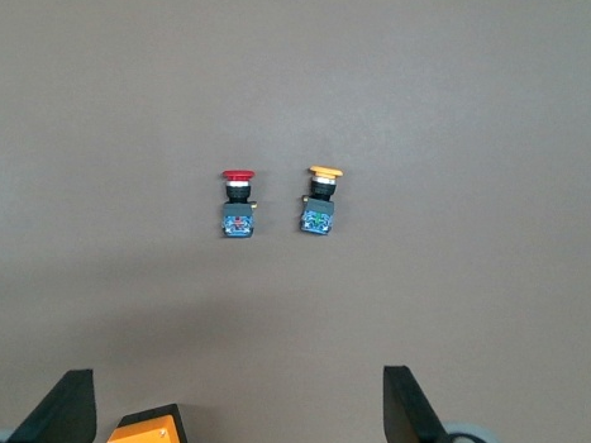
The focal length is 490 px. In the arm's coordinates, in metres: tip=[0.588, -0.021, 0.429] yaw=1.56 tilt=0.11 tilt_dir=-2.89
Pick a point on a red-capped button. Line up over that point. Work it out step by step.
Red-capped button: at (236, 174)
Spot straight below the gripper: (269, 242)
Offset right in the picture: about -0.037 m
Offset up in the picture: about 0.083 m
Picture right, in the arm's axes = (cos(yaw), sin(yaw)) = (cos(1.56), sin(1.56)) = (0.011, 1.000)
Picture up, in the arm's axes = (-sin(yaw), cos(yaw)) = (-1.000, 0.011)
Move = offset right * picture right + offset up * picture up = -0.037 * (0.011, 1.000) + 0.083 * (-1.000, 0.011) = (-0.083, -0.036) m
New position = tip + move = (0.588, -0.021) + (-0.083, -0.036) = (0.505, -0.057) m
Length of the move = sqrt((-0.083)^2 + (-0.036)^2) = 0.090 m
Lined up already (within 0.02 m)? 0.090 >= 0.02, so no
